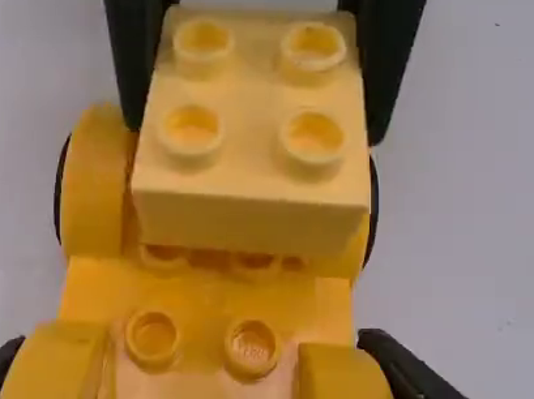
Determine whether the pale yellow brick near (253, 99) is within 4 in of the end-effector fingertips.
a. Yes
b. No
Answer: a
